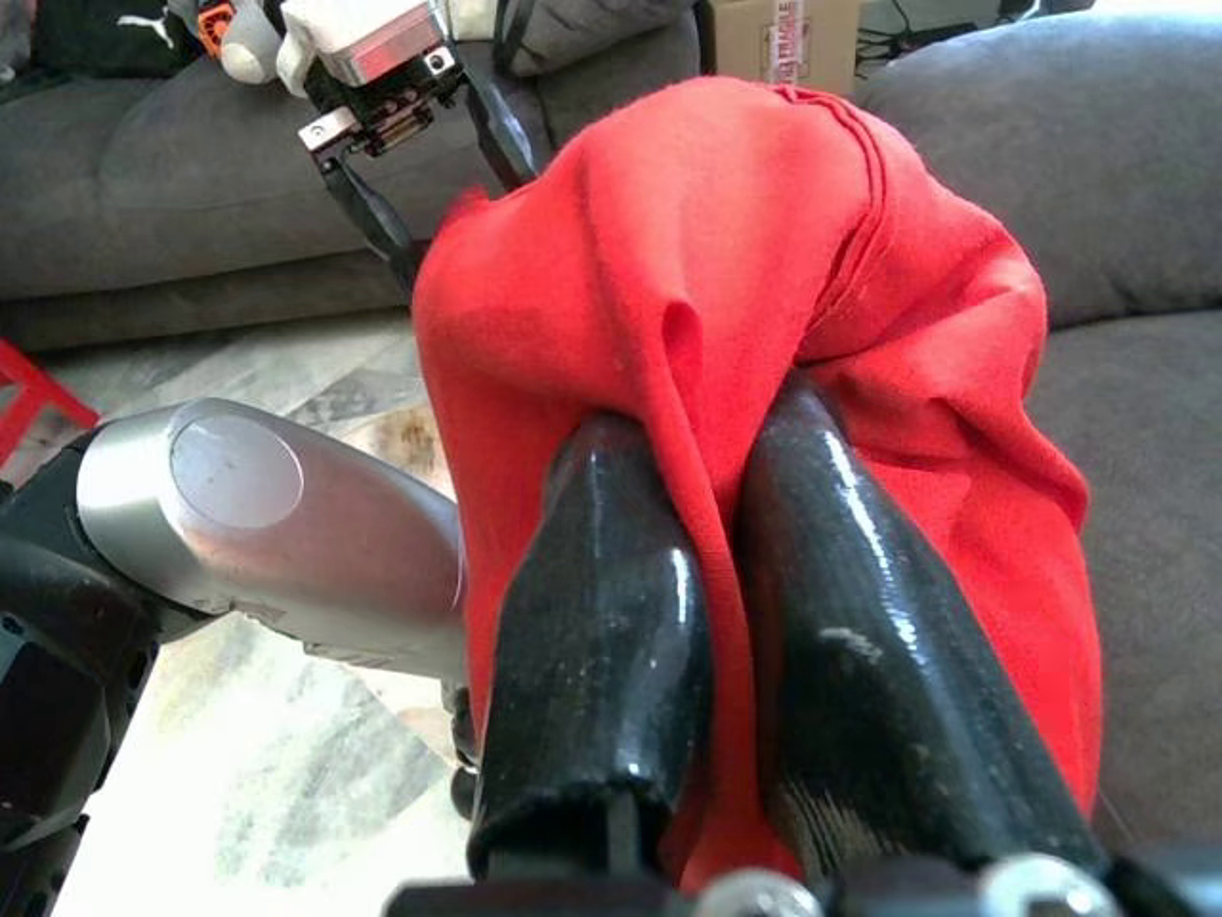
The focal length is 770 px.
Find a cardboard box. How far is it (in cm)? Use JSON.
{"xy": [757, 29], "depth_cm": 91.3}
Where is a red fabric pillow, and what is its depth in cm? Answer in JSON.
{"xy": [732, 234], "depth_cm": 7.7}
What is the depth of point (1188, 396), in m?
0.480
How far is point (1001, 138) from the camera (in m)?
0.545
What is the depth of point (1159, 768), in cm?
38.3
